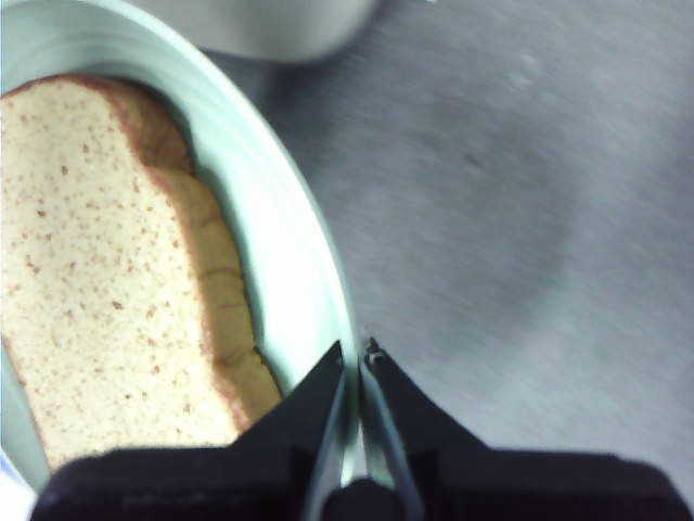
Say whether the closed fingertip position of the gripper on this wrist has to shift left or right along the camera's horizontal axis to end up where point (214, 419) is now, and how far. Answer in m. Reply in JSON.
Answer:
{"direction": "left", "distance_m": 0.047}

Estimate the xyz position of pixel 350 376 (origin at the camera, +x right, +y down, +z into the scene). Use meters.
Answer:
(-0.001, 0.027, 0.114)

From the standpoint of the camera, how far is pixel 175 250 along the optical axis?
15.8cm

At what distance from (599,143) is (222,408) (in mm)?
220

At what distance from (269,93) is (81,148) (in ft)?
0.551

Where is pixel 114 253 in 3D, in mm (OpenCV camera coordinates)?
(-83, -2, 168)

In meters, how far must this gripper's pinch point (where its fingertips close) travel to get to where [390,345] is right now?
0.143

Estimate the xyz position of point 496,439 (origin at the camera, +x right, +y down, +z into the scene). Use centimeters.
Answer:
(7.3, 9.3, 25.5)

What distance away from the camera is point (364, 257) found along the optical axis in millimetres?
281

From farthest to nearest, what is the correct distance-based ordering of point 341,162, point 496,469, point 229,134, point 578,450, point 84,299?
point 341,162 → point 578,450 → point 84,299 → point 229,134 → point 496,469

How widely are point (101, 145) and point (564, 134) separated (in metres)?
0.218

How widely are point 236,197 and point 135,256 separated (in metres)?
0.040

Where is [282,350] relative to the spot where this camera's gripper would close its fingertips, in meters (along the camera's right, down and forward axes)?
(-0.025, 0.005, 0.035)

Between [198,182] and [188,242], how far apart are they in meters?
0.023

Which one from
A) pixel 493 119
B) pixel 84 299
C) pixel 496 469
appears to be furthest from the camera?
pixel 493 119

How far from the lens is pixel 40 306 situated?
187mm

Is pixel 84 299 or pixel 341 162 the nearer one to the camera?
pixel 84 299

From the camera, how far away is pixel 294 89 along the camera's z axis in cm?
30.8

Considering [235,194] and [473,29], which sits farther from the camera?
[473,29]

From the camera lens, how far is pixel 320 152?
297 millimetres

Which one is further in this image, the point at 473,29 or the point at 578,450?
the point at 473,29

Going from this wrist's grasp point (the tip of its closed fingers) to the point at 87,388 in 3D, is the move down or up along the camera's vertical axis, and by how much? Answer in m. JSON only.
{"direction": "down", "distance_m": 0.023}

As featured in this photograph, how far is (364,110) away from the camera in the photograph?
292 mm

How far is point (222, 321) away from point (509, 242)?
162 mm

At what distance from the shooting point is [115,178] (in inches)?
6.37

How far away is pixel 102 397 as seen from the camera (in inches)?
7.25

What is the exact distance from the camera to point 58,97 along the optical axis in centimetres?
16.4
